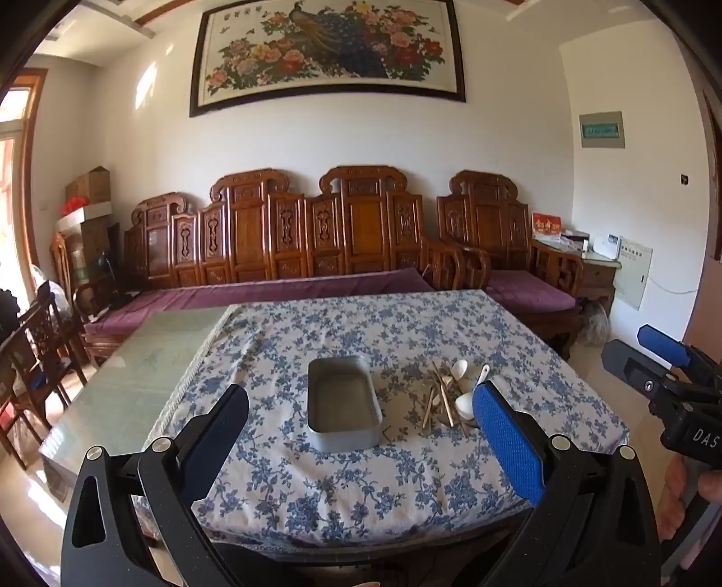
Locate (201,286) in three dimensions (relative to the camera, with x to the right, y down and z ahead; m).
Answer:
(-1.007, -0.135, 1.557)

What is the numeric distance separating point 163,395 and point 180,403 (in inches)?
2.61

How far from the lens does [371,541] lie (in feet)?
0.95

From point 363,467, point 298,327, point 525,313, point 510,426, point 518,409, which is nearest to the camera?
point 510,426

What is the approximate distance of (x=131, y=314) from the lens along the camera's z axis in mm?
1174

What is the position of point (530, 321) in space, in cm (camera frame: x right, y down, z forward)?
(82.3, 7.0, 116.5)

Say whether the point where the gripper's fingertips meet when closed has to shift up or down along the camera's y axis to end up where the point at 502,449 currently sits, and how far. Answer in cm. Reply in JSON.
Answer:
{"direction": "down", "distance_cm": 1.7}

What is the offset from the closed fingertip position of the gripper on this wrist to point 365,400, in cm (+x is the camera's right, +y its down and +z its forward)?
(1.1, 15.1, 40.4)

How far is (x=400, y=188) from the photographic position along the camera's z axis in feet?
5.09

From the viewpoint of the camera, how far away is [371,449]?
1.391ft

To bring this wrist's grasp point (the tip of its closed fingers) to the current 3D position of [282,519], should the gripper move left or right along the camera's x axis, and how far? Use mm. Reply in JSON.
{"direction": "left", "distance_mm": 109}

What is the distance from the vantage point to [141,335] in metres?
0.77

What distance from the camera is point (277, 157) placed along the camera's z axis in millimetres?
1466

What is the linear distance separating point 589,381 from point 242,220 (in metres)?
2.33

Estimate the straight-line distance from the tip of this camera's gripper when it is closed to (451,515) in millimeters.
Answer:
337

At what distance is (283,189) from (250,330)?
1055 millimetres

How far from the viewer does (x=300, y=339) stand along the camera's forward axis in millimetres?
750

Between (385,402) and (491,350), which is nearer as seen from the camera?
(385,402)

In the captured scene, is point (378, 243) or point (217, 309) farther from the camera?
point (378, 243)

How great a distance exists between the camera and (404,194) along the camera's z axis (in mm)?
1564

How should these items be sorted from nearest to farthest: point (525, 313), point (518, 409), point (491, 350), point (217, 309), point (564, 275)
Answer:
point (518, 409) < point (491, 350) < point (217, 309) < point (525, 313) < point (564, 275)

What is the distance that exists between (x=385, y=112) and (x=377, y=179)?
466 mm

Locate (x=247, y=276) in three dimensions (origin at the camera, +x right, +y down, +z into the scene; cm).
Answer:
(-69.2, -18.7, 158.9)

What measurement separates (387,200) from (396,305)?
0.88 meters

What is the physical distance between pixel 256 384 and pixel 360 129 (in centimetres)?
153.9

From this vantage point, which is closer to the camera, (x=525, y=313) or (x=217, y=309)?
(x=217, y=309)

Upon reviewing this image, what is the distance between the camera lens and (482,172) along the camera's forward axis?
1547 millimetres
